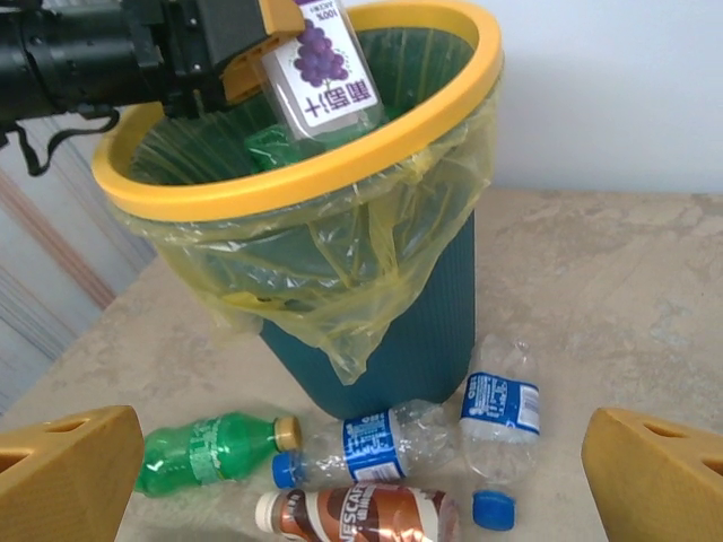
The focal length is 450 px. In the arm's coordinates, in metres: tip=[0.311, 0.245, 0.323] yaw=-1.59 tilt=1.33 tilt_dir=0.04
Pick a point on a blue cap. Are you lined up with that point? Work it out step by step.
Blue cap: pixel (493, 508)
Where the gripper would land if lowered vertically: below the picture
Gap right in the picture ~ 0.025 m
Gap up in the picture ~ 0.083 m
Picture right, in the arm's axes = (cos(yaw), sin(yaw)) = (cos(-1.59), sin(-1.59)) = (-0.019, -1.000)
Picture up, in the arm's axes = (-sin(yaw), cos(yaw)) = (1.000, -0.019)
Move = gap right * picture right + gap up * picture up = 0.025 * (-0.019, -1.000) + 0.083 * (1.000, -0.019) = (0.083, -0.027) m
New position = tip + move = (0.311, 0.245) + (0.083, -0.027) = (0.394, 0.218) m
Distance to move = sqrt(0.083**2 + (-0.027)**2) = 0.087 m
Lined up (within 0.02 m)? 0.087 >= 0.02, so no
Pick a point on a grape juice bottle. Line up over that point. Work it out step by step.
Grape juice bottle: pixel (324, 95)
Where the gripper would land if lowered vertically: below the picture
Gap right in the picture ~ -0.028 m
Gap up in the picture ~ 0.243 m
Picture right, in the arm's axes = (cos(yaw), sin(yaw)) = (cos(-1.59), sin(-1.59)) = (-0.019, -1.000)
Picture up, in the arm's axes = (-sin(yaw), cos(yaw)) = (1.000, -0.019)
Move = gap right * picture right + gap up * picture up = -0.028 * (-0.019, -1.000) + 0.243 * (1.000, -0.019) = (0.244, 0.023) m
New position = tip + move = (0.311, 0.245) + (0.244, 0.023) = (0.555, 0.268) m
Distance to move = sqrt(0.244**2 + 0.023**2) = 0.245 m
Lined up before the move (within 0.02 m)? 0.245 >= 0.02, so no
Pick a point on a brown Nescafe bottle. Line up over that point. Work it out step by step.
Brown Nescafe bottle: pixel (363, 513)
Where the gripper would land if lowered vertically: below the picture
Gap right in the picture ~ -0.065 m
Gap up in the picture ~ 0.077 m
Picture right, in the arm's axes = (cos(yaw), sin(yaw)) = (cos(-1.59), sin(-1.59)) = (-0.019, -1.000)
Picture up, in the arm's axes = (-sin(yaw), cos(yaw)) = (1.000, -0.019)
Move = gap right * picture right + gap up * picture up = -0.065 * (-0.019, -1.000) + 0.077 * (1.000, -0.019) = (0.078, 0.064) m
New position = tip + move = (0.311, 0.245) + (0.078, 0.064) = (0.389, 0.309) m
Distance to move = sqrt(0.078**2 + 0.064**2) = 0.101 m
Lined up before the move (within 0.02 m)? 0.101 >= 0.02, so no
